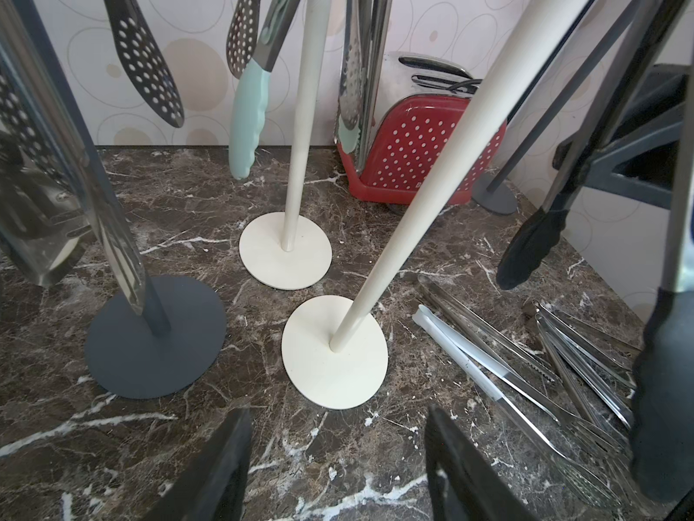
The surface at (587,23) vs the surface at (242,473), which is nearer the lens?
The surface at (242,473).
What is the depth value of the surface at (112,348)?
0.299m.
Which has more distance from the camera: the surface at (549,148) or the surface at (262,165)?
The surface at (549,148).
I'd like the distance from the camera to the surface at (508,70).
0.133m.
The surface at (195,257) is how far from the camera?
0.392m.
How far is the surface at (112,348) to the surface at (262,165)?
0.362m.
